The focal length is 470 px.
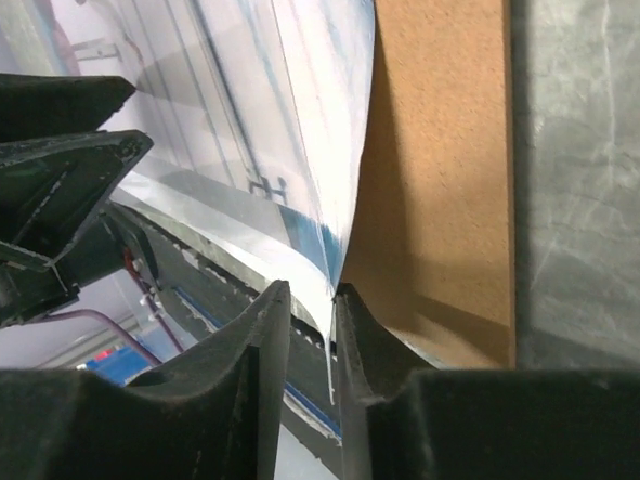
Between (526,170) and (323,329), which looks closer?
(526,170)

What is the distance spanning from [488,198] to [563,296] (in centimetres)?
2.8

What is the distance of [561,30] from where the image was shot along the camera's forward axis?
0.264ft

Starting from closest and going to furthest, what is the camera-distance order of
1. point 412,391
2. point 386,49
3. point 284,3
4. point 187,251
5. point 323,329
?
point 412,391 < point 386,49 < point 284,3 < point 323,329 < point 187,251

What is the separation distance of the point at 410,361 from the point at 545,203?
0.153 ft

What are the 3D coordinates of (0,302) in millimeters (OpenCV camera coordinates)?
(-296, 58, 439)

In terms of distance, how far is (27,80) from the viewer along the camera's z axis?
0.808ft

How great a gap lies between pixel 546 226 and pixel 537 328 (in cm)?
3.0

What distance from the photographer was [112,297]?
2.787 ft

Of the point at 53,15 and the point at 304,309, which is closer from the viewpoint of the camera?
the point at 304,309

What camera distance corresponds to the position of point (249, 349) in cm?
8.9

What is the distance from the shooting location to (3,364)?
770 mm

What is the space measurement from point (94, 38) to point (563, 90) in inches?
11.56

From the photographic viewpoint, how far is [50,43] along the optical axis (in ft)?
1.369

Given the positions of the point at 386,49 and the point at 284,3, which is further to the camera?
the point at 284,3

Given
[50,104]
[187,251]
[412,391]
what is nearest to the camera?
[412,391]

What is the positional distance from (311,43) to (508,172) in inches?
2.65

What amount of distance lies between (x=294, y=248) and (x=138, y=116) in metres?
0.163

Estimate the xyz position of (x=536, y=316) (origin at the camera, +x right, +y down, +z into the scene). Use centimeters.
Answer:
(5.4, 1.9, 11.6)

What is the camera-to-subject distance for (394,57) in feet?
0.360

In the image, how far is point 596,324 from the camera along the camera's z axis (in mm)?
103

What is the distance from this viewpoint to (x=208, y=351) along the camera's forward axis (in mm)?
88

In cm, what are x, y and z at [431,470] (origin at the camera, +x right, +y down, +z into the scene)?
(0.7, 1.5, 3.0)
